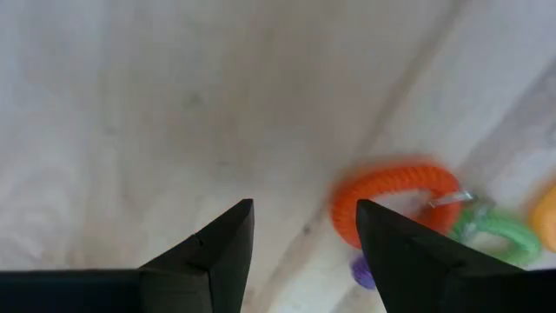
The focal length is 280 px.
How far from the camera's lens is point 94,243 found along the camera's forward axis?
0.444 ft

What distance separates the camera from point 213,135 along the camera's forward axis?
0.11m

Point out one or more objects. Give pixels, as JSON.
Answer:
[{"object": "green ring", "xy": [495, 239]}, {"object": "purple ring", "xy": [365, 271]}, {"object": "red-orange ring", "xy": [395, 196]}]

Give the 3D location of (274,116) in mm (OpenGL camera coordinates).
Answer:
(-2, 16, -104)

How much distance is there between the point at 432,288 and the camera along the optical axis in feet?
0.20

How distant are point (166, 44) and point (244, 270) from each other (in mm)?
75

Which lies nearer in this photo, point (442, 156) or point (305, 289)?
point (442, 156)

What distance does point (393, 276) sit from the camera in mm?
78

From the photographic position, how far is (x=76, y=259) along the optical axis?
0.462ft

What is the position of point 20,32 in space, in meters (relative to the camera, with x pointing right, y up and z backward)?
(-0.077, 0.038, -0.083)

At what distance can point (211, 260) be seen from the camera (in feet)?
0.20

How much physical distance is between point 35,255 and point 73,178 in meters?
0.06

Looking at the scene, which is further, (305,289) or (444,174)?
(305,289)

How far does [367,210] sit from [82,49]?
105 mm

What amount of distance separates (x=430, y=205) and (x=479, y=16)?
79mm

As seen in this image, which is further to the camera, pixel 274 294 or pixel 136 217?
pixel 274 294

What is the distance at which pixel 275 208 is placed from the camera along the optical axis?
0.13 meters

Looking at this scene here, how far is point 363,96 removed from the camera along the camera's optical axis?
3.98 inches
